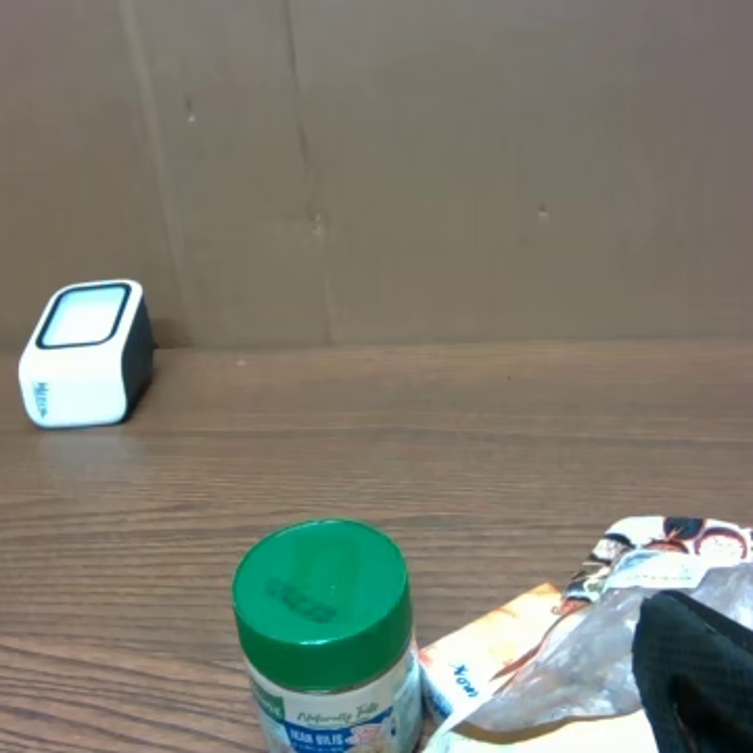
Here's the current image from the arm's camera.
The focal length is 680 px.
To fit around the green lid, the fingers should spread 6.3 centimetres.
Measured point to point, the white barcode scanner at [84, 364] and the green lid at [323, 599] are 37.1 centimetres apart.
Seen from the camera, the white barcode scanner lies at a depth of 54.9 centimetres.
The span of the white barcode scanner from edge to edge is 11.1 centimetres.
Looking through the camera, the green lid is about 24.2 centimetres away.
